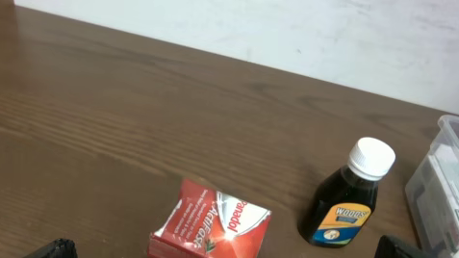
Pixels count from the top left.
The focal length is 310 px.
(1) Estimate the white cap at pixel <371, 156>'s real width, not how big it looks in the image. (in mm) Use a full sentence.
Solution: To fit around the white cap at pixel <371, 156>, the fingers should spread 30 mm.
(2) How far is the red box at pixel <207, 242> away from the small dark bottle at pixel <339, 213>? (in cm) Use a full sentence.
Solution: The distance separating the red box at pixel <207, 242> and the small dark bottle at pixel <339, 213> is roughly 11.5 cm.
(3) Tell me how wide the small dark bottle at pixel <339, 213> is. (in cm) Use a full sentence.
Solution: To grasp the small dark bottle at pixel <339, 213>, the gripper must open about 4.6 cm.
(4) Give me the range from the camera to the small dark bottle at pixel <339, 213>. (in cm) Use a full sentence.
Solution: The distance between the lens and the small dark bottle at pixel <339, 213> is 26.6 cm.
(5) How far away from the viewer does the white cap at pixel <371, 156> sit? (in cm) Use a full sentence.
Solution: The distance from the camera to the white cap at pixel <371, 156> is 23.4 cm.
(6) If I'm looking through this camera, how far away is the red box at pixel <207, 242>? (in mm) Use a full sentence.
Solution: The red box at pixel <207, 242> appears at a camera distance of 244 mm.
